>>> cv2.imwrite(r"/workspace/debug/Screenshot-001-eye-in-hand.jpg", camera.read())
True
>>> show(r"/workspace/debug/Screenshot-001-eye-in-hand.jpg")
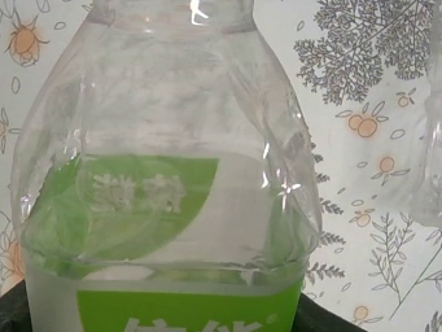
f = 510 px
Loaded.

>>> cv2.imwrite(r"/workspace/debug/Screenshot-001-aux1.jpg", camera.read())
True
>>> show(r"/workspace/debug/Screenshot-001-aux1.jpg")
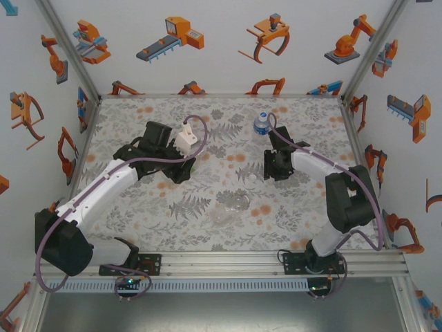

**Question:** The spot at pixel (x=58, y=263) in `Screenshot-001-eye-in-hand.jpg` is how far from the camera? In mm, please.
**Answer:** 84

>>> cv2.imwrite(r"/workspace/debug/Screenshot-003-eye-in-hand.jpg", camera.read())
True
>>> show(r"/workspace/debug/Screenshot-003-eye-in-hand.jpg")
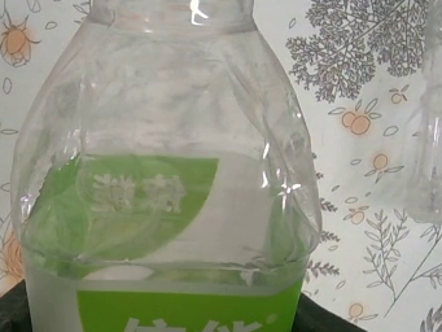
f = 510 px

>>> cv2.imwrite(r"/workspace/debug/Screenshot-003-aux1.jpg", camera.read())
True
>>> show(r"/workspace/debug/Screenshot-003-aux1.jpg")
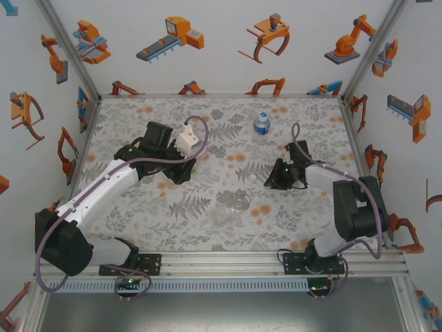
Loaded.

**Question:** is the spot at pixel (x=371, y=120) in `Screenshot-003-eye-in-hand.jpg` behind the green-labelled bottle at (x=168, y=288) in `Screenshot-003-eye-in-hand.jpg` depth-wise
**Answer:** yes

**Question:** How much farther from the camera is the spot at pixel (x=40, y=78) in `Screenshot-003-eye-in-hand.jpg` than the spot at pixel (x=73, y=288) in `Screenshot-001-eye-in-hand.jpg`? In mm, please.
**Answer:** 185

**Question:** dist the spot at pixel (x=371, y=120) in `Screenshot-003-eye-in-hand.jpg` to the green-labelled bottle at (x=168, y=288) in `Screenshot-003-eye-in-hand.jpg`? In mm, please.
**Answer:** 239

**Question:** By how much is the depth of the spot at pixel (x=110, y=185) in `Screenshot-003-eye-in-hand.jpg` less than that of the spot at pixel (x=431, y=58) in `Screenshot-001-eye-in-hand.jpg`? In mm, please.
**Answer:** 218

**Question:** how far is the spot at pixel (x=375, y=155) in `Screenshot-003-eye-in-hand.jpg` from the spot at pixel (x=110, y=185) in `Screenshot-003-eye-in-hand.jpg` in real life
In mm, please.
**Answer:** 242

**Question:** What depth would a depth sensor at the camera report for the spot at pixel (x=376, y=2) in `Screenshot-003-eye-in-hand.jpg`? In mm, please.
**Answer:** 294

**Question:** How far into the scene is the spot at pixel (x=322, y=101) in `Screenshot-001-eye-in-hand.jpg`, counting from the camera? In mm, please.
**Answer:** 295

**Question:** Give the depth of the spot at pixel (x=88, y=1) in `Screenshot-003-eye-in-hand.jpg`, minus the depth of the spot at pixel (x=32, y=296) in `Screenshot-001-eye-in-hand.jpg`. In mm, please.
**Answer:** 178

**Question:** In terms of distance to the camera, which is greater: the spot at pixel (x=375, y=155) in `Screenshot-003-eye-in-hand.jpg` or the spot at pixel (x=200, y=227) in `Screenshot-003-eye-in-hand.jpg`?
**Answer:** spot at pixel (x=375, y=155) in `Screenshot-003-eye-in-hand.jpg`

